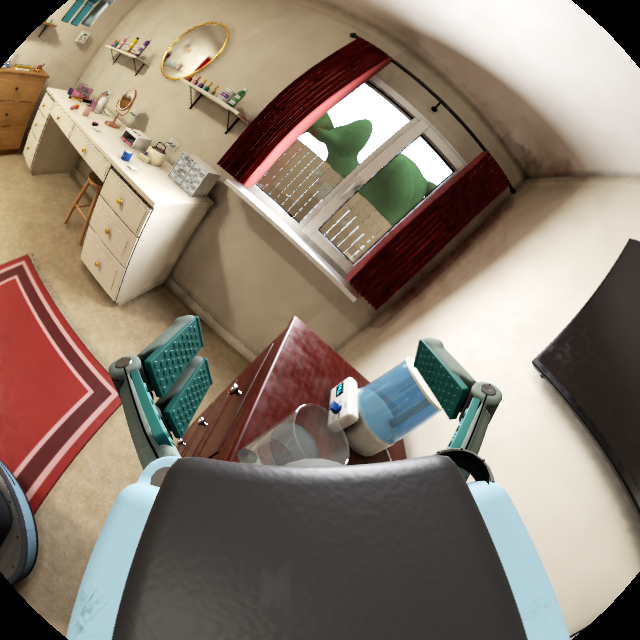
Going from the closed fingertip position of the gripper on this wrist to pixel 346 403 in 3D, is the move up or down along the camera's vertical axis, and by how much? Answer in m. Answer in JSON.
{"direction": "down", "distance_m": 0.156}

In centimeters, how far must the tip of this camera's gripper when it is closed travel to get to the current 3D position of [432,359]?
6.4

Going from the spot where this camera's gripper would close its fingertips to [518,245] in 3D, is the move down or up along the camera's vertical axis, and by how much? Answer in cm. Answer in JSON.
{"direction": "up", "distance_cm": 36.3}

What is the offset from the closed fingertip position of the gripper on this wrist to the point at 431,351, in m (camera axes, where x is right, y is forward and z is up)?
(0.062, -0.015, 0.002)

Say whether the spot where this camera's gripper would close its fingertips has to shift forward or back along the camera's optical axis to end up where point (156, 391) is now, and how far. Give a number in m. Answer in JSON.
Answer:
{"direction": "back", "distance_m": 0.050}

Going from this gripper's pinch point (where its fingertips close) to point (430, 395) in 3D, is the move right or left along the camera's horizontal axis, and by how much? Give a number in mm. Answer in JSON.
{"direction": "right", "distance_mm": 221}

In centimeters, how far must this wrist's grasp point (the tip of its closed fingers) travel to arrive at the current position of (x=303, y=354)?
49.2

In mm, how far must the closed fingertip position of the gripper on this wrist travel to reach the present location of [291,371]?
414

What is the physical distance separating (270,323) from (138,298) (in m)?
0.973

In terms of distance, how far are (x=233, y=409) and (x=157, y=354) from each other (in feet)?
1.502

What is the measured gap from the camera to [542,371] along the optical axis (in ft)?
1.340

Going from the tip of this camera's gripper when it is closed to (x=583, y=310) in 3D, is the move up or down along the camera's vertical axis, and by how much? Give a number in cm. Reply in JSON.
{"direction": "up", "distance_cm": 4.3}

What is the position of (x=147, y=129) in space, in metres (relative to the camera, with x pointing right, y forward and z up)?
(-1.329, 1.142, 1.468)

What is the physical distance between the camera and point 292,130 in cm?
98.5

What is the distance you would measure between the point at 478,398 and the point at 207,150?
5.969 feet

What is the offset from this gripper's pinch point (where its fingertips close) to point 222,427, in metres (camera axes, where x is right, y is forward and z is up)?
(-0.196, 0.314, -0.204)

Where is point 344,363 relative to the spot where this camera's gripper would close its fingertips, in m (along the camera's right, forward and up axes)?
(0.082, 0.627, -0.118)

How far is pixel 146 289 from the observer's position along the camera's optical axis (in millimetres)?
1426

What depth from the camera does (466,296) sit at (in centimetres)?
96.7

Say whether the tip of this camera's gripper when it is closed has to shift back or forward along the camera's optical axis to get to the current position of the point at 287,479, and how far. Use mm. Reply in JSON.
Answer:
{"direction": "back", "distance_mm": 113}
